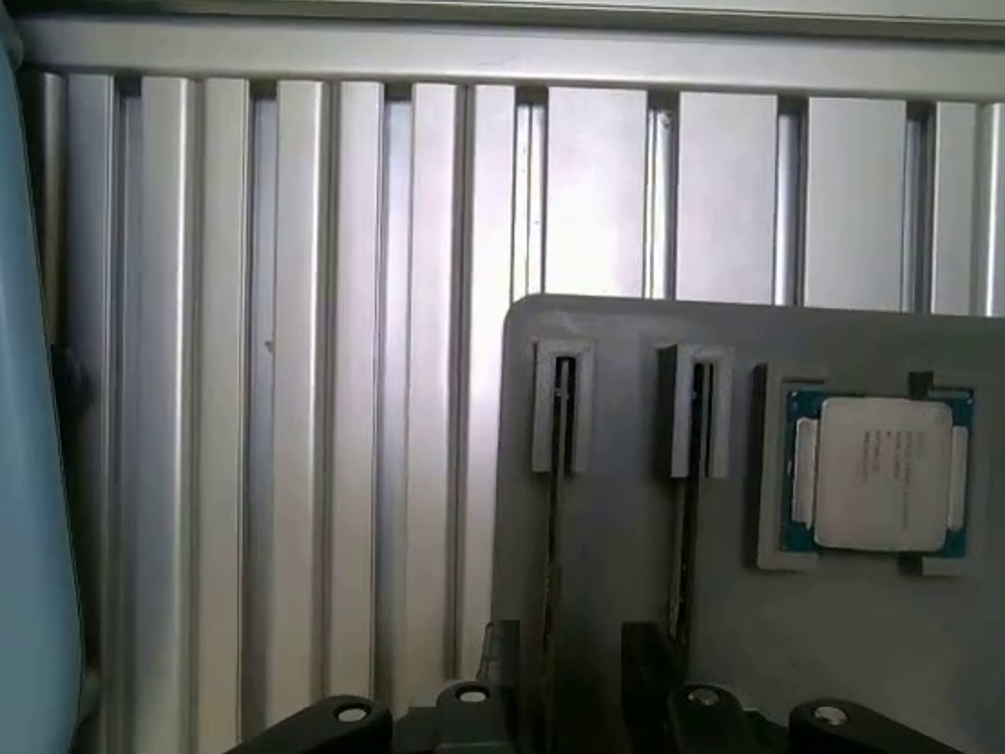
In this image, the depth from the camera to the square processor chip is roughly 196mm.
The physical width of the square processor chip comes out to 50mm.
